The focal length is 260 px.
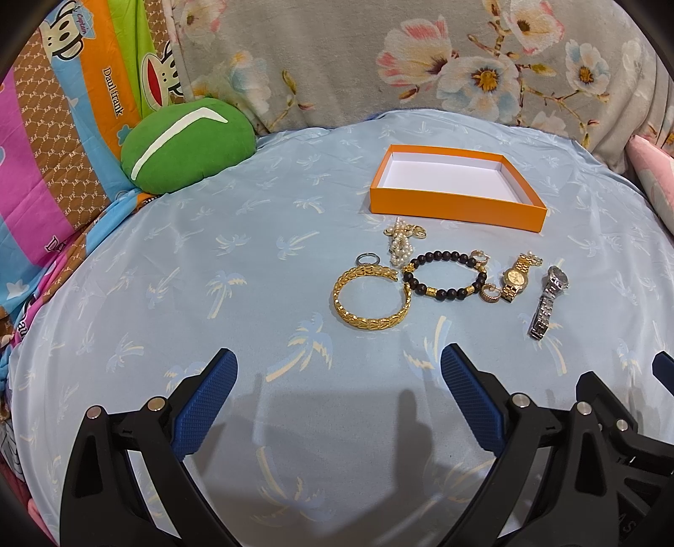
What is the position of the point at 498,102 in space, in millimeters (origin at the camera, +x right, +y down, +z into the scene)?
(394, -418, 437)

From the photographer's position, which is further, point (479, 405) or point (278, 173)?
point (278, 173)

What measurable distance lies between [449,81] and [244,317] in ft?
2.10

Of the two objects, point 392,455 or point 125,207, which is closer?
point 392,455

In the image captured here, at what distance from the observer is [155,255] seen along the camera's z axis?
28.2 cm

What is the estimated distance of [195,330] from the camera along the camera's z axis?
0.605 ft

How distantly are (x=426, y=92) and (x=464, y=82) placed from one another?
0.331ft

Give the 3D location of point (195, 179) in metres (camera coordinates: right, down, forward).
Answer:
(-0.323, -0.214, 0.501)

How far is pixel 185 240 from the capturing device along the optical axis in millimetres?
296

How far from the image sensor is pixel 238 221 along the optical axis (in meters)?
0.31

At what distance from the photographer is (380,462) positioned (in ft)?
0.34

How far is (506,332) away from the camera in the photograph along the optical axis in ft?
0.49

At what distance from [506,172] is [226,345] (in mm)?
452

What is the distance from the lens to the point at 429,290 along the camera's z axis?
0.18 metres

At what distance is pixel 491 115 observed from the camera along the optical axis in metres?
0.47

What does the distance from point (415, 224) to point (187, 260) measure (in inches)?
10.04

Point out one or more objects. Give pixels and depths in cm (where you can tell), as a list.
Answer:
- gold watch (514,278): 17.7 cm
- ring (365,259)
- orange box (455,202): 24.6 cm
- dark bead bracelet (444,276)
- gold bangle (370,299)
- blue palm-print sheet (168,274): 24.7 cm

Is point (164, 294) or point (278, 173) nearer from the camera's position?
point (164, 294)
